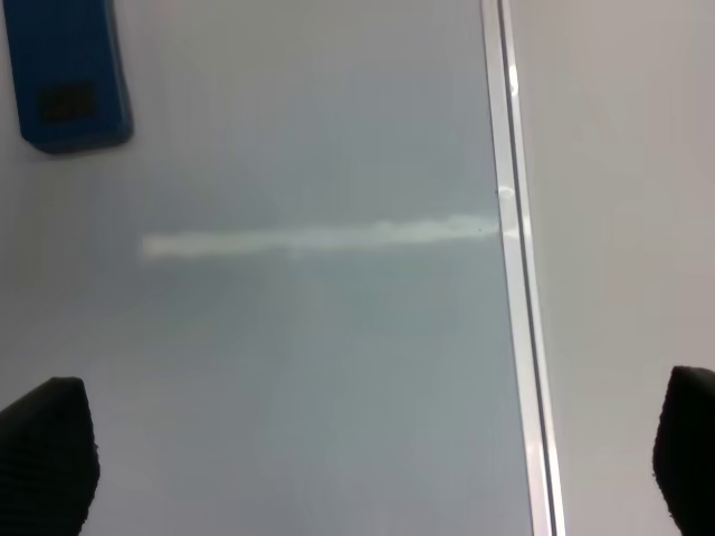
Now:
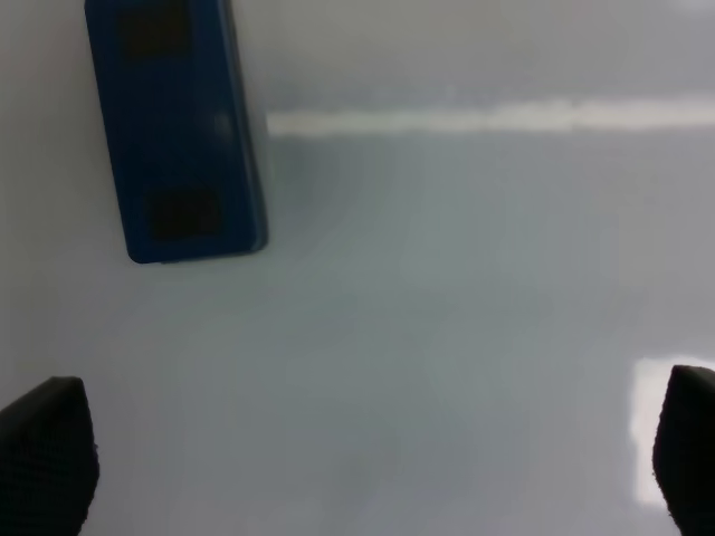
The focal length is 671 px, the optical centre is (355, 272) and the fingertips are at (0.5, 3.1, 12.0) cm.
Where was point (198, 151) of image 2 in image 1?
[81, 60]
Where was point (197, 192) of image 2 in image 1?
[78, 88]
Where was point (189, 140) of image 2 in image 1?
[75, 53]
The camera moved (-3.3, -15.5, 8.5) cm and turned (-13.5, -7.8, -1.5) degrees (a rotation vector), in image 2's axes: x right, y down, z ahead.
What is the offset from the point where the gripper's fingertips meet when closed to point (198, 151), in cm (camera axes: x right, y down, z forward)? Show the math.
Same point in image 1: (81, 60)
Lens distortion: small
With the camera's turn undone = (81, 60) rotated by (13.5, 7.8, 1.5) degrees = (167, -123)
Parallax in y = -123 − 151 = -274 px
Pixels from centre = -123 − 272 = -395 px
Depth = (focal length × move down − pixels from centre × move ahead) / parallax = (671 × (-15.5) − (-395) × 8.5) / (-274) = (-10400.5 − (-3357.5)) / (-274) = -7043 / (-274) = 25.7 cm
Right of the camera = (x − centre x) × depth / focal length = (198 − 355) × 25.7 / 671 = -6.0 cm
Down from the camera = (y − centre y) × depth / focal length = (151 − 272) × 25.7 / 671 = -4.6 cm
From the fingertips = (right, down, depth) − fingertips = (-6.0, -4.6, 25.7) − (0.5, 3.1, 12.0) = (-6.5, -7.7, 13.7) cm
Between the fingers? no
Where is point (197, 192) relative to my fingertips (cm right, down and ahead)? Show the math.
Same point in image 1: (78, 88)
Lens distortion: small
With the camera's turn undone = (78, 88) rotated by (13.5, 7.8, 1.5) degrees = (166, -90)
Parallax in y = -90 − 192 = -282 px
Pixels from centre = -90 − 272 = -362 px
Depth = (focal length × move down − pixels from centre × move ahead) / parallax = (671 × (-15.5) − (-362) × 8.5) / (-282) = (-10400.5 − (-3077)) / (-282) = -7323.5 / (-282) = 26.0 cm
Right of the camera = (x − centre x) × depth / focal length = (197 − 355) × 26.0 / 671 = -6.1 cm
Down from the camera = (y − centre y) × depth / focal length = (192 − 272) × 26.0 / 671 = -3.1 cm
From the fingertips = (right, down, depth) − fingertips = (-6.1, -3.1, 26.0) − (0.5, 3.1, 12.0) = (-6.6, -6.2, 14.0) cm
Between the fingers? no
